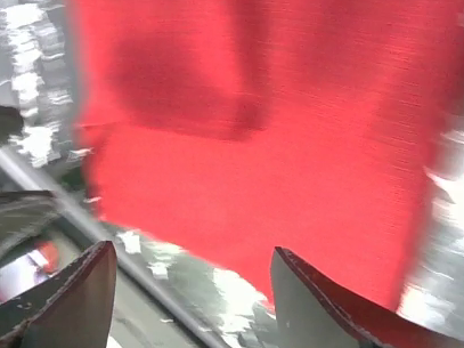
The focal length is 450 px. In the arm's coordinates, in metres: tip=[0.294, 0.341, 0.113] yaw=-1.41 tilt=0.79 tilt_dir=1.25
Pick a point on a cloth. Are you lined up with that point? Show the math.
Cloth: at (278, 64)
Going straight down, the gripper lands at: (333, 153)
Error right in the picture ~ -0.032 m
Error up in the picture ~ 0.038 m
Picture right, in the arm's axes = (cos(yaw), sin(yaw)) = (cos(-1.41), sin(-1.41)) = (0.160, -0.987)
Picture up, in the arm's axes = (-sin(yaw), cos(yaw)) = (0.987, 0.160)
Move = error right * picture right + error up * picture up = -0.032 * (0.160, -0.987) + 0.038 * (0.987, 0.160) = (0.032, 0.038) m
New position = tip + move = (0.294, 0.341) + (0.032, 0.038) = (0.326, 0.379) m
Length of the move = sqrt(0.032**2 + 0.038**2) = 0.050 m
Lined up (within 0.02 m)? 0.050 >= 0.02, so no
